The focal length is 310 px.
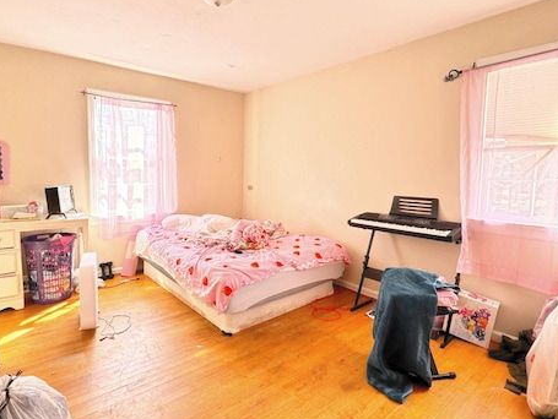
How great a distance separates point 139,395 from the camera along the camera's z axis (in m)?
1.84

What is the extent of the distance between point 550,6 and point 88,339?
13.7 ft

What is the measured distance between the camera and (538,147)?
2.26 metres

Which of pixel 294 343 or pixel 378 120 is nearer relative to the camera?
pixel 294 343

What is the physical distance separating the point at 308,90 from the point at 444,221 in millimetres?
2217

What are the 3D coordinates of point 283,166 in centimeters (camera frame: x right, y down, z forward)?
(6, -62, 433)

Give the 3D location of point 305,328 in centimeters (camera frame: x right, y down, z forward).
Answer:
(22, 101, 267)

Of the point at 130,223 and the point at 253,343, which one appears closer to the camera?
the point at 253,343

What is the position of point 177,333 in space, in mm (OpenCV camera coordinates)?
(-834, 1004, 2528)

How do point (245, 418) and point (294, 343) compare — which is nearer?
point (245, 418)

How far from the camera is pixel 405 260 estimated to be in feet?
10.2

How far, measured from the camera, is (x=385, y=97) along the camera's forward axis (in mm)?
3136

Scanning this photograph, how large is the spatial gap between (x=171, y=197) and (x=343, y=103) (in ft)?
8.15

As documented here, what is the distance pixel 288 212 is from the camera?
4334 millimetres

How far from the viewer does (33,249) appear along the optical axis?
9.56ft

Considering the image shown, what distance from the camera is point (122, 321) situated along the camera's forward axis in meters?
2.69

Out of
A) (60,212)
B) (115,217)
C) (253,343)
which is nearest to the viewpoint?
(253,343)

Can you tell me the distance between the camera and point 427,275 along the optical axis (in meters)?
2.13

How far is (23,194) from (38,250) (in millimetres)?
723

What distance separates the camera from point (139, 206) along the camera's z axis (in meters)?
3.87

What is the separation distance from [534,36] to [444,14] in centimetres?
64

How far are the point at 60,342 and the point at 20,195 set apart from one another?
5.76 ft

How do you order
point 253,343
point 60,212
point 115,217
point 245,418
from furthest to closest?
point 115,217, point 60,212, point 253,343, point 245,418
